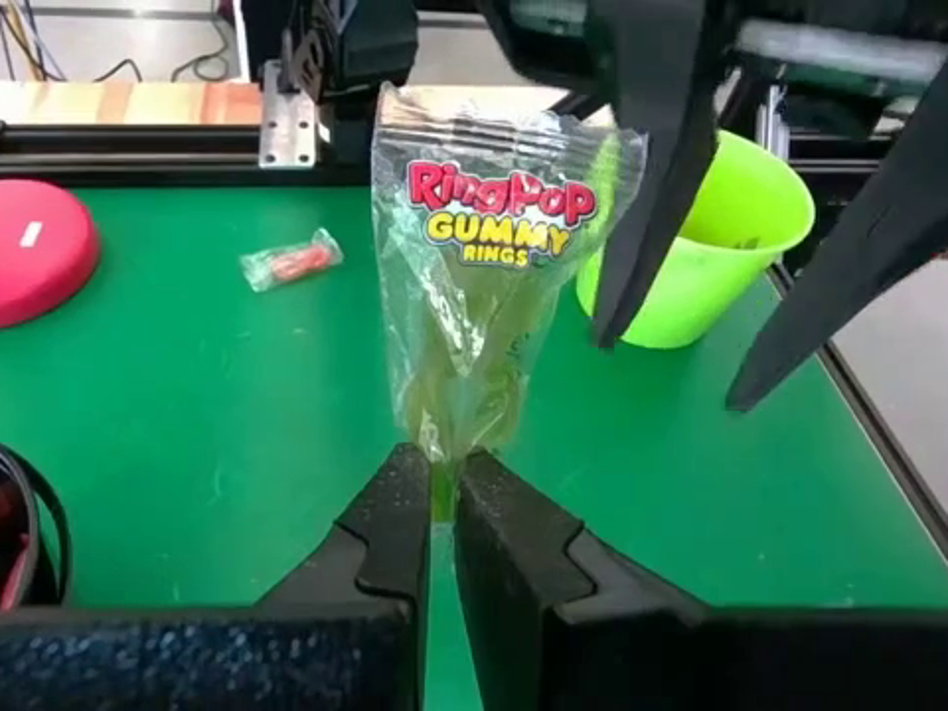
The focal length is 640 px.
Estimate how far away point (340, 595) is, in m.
0.060
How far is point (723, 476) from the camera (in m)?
0.427
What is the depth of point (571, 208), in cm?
9.0
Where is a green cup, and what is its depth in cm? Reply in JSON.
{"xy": [753, 214], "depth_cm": 47.2}
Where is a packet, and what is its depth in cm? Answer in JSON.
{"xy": [502, 194], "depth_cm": 8.9}
